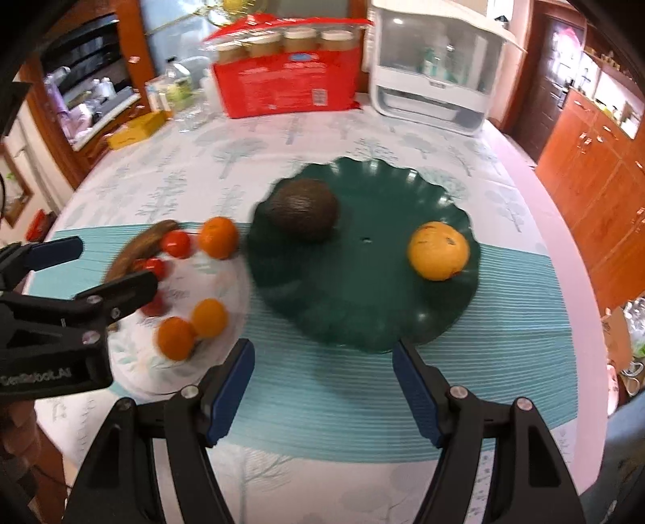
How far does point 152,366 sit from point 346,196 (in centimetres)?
28.3

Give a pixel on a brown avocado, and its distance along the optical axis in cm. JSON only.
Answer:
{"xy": [304, 210], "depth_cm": 21.2}

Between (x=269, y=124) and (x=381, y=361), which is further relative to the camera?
(x=269, y=124)

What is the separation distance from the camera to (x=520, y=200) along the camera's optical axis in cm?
30.0

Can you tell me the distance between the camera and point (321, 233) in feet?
0.73

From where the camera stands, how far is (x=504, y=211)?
284 millimetres

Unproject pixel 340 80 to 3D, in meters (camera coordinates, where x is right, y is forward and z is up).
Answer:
(0.033, 0.365, 0.381)

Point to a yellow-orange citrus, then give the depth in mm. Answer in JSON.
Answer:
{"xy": [438, 251], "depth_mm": 189}

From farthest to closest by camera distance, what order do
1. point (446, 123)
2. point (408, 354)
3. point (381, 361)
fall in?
point (446, 123) → point (381, 361) → point (408, 354)

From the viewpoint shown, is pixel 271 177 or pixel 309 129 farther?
pixel 309 129

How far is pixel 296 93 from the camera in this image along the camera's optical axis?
389 mm

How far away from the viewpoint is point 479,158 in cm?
35.3

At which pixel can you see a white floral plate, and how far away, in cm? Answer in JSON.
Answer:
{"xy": [161, 375], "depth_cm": 18.6}

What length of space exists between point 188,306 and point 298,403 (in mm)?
144

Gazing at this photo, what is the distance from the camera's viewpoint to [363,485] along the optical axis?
0.462 ft

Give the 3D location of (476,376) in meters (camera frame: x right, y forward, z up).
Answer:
(0.140, 0.180, -0.091)

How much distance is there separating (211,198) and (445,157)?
14.76 inches

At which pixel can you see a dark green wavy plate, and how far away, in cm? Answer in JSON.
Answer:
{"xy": [363, 310], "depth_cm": 20.8}

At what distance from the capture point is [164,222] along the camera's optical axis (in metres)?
0.25

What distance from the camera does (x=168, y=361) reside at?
193mm

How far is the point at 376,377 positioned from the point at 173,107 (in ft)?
2.08

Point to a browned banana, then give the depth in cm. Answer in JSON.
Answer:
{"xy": [141, 250], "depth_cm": 23.1}
